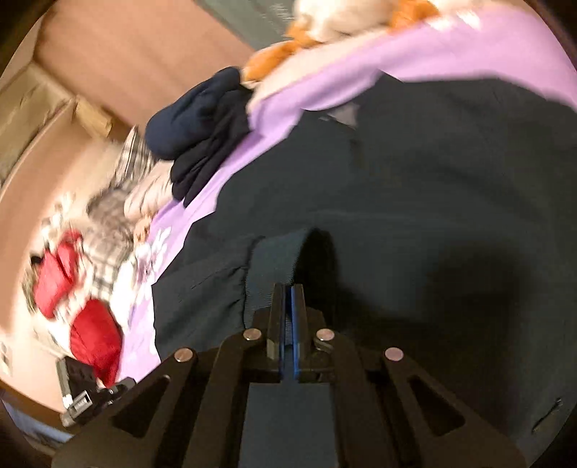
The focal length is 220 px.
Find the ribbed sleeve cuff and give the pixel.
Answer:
(277, 252)

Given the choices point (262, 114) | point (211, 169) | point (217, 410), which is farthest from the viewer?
point (211, 169)

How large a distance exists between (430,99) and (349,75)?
6.15 inches

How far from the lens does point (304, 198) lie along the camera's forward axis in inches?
9.48

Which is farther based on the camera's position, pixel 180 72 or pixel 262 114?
pixel 180 72

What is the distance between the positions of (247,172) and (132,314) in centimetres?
53.7

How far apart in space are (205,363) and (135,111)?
1637 millimetres

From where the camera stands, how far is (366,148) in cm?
22.1

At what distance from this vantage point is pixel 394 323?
5.02 inches

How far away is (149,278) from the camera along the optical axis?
1.700 feet

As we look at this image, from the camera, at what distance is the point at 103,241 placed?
0.759m

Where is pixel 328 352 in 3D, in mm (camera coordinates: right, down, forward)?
(15, 44, 73)

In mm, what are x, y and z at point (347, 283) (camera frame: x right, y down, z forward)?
(45, 37, 163)

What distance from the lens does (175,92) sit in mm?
981

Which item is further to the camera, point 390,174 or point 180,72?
point 180,72

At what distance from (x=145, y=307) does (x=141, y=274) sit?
0.164 metres

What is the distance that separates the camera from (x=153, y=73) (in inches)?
32.78

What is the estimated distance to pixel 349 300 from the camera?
0.156 metres
